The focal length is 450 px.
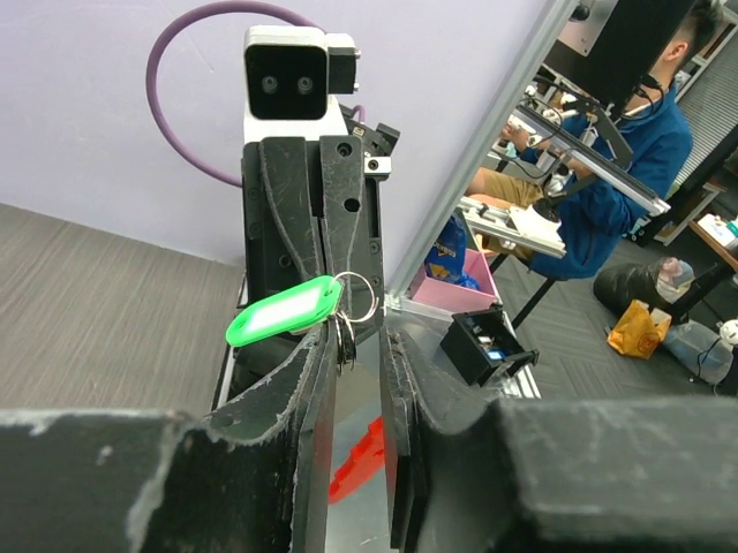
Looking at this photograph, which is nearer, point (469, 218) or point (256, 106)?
point (256, 106)

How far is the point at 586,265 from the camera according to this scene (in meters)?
1.57

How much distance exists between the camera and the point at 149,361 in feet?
2.01

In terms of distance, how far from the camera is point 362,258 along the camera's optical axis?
0.687 ft

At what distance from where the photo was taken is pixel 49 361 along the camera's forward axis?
1.829 feet

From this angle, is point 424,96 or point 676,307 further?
point 676,307

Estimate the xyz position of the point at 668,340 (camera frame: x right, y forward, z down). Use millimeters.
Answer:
(2006, 3014, 414)

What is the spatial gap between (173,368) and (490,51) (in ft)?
2.12

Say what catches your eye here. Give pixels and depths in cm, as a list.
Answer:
- green-headed key [286,311]: 15.7 cm

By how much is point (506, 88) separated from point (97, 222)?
2.361 feet

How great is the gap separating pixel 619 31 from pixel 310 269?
0.78m

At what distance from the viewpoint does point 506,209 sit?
1.49 metres

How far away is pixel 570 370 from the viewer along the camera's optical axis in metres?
2.48

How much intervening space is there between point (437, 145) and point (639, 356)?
2768 millimetres

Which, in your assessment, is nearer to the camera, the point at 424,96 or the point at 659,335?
the point at 424,96

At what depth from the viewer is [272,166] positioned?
0.21m

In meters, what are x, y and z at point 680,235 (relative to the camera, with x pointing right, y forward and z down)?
(2.897, 4.173, -0.404)

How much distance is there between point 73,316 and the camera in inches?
24.31
